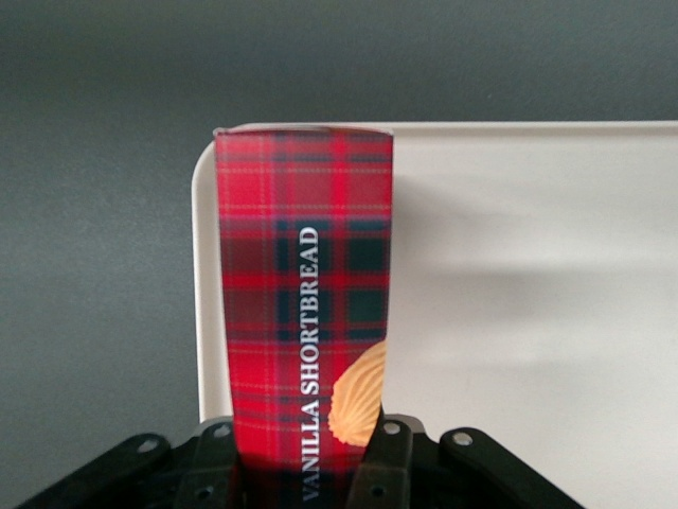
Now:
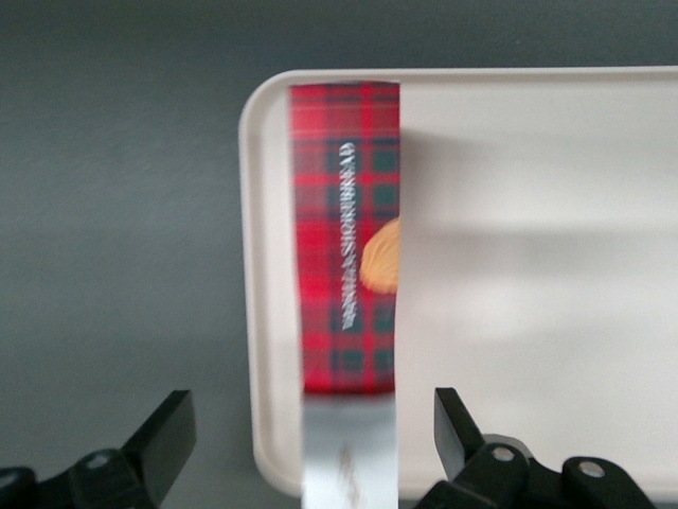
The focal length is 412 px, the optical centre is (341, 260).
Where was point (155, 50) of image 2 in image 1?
[100, 102]
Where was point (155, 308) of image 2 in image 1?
[90, 388]
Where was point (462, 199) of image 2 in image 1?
[439, 260]
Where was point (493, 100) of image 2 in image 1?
[467, 154]
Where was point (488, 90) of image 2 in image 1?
[462, 144]
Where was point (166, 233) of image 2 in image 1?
[107, 302]
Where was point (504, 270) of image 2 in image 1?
[489, 338]
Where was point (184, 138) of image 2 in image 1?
[131, 195]
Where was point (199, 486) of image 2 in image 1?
out of view
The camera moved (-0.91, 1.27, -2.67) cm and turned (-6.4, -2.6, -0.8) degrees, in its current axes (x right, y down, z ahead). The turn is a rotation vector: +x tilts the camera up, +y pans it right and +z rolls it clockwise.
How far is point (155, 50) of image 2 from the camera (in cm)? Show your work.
Same point in image 1: (100, 102)
Lens distortion: small
Corrected for the turn = (100, 102) rotated by (6.4, 2.6, 0.8) degrees = (116, 48)
Parallax in x = 116 - 155 = -39 px
Pixels from centre = 116 - 341 = -225 px
Depth = (focal length × move right - pixels from centre × move ahead) / parallax = (412 × (-0.91) - (-225) × (-2.67)) / (-39) = (-374.92 - 600.75) / (-39) = -975.67 / (-39) = 25.0 cm
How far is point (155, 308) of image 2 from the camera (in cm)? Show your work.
Same point in image 1: (90, 388)
Lens distortion: small
Corrected for the turn = (90, 388) rotated by (6.4, 2.6, 0.8) degrees = (120, 333)
Parallax in x = 120 - 155 = -35 px
Pixels from centre = 120 - 341 = -221 px
Depth = (focal length × move right - pixels from centre × move ahead) / parallax = (412 × (-0.91) - (-221) × (-2.67)) / (-35) = (-374.92 - 590.07) / (-35) = -964.99 / (-35) = 27.6 cm
